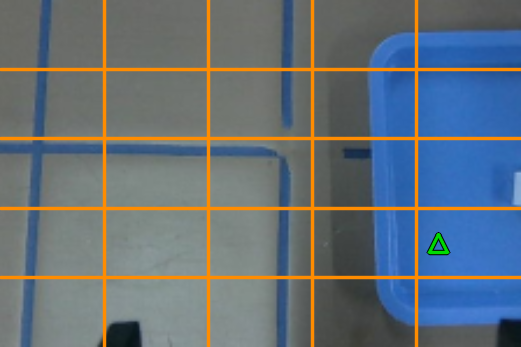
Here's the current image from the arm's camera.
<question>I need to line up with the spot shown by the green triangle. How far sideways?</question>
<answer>Best guess: 14.0 cm right.</answer>
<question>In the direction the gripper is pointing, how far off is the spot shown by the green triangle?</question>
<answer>38.3 cm in the pointing direction.</answer>
